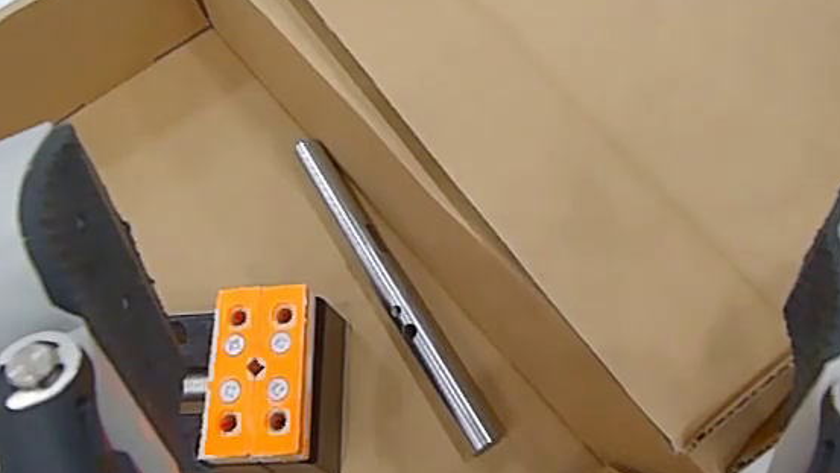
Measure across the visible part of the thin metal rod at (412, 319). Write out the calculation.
Real size ≈ 15.2 cm
Opposite edges: (301, 140), (492, 449)
Apparent size = √((492 − 301)² + (449 − 140)²) = 363 px
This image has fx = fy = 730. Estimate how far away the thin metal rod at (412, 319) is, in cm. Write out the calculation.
Depth = focal length × real size / apparent size = 730 × 15.2 / 363 = 30.6 cm
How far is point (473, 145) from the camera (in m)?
0.252
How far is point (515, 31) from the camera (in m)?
0.294
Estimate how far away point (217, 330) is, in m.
0.245
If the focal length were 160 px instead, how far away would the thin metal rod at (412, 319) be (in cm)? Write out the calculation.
Depth = focal length × real size / apparent size = 160 × 15.2 / 363 = 6.7 cm
